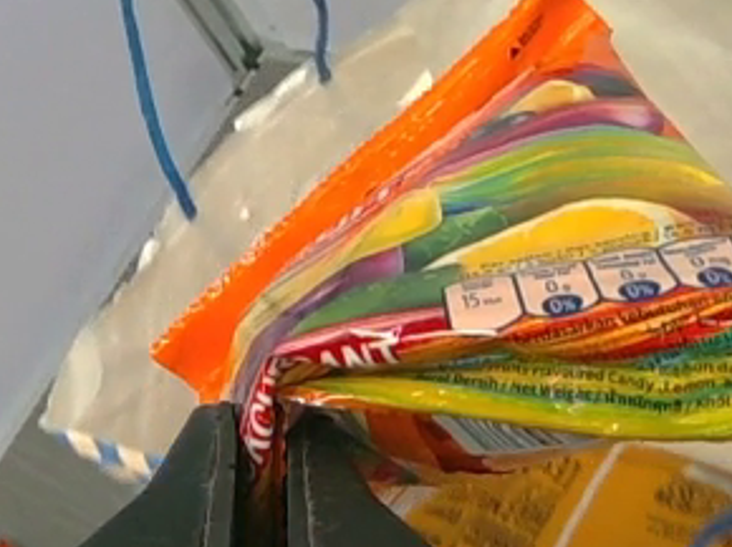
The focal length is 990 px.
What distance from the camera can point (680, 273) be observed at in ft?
0.41

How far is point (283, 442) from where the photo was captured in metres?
0.12

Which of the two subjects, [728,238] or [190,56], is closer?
[728,238]

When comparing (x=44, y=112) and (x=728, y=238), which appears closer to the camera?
(x=728, y=238)

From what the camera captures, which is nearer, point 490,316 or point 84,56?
point 490,316

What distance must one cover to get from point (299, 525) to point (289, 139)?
305 mm

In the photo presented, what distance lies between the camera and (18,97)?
724mm

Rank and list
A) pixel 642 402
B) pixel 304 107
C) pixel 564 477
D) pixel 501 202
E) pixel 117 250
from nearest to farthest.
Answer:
pixel 642 402
pixel 501 202
pixel 304 107
pixel 564 477
pixel 117 250

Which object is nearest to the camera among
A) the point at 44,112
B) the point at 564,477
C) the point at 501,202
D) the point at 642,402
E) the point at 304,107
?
the point at 642,402

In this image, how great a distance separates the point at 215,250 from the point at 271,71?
0.49 m

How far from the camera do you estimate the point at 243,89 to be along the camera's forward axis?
869 mm

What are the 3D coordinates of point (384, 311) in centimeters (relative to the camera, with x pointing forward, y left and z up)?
(12.7, -0.2, -0.5)

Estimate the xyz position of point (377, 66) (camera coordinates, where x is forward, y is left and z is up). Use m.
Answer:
(0.392, -0.004, 0.080)

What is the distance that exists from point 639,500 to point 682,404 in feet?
1.15

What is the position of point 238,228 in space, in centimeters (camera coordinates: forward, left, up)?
(39.3, 5.1, 1.8)

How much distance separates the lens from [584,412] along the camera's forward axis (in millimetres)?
122

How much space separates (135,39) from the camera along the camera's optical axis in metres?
0.80

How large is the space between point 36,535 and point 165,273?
372mm

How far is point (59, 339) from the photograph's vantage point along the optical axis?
0.78 meters

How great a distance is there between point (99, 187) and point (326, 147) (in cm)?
45.0

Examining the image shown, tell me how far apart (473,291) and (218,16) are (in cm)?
76.3

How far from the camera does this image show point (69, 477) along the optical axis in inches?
26.50

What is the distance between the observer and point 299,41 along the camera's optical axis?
0.84 m
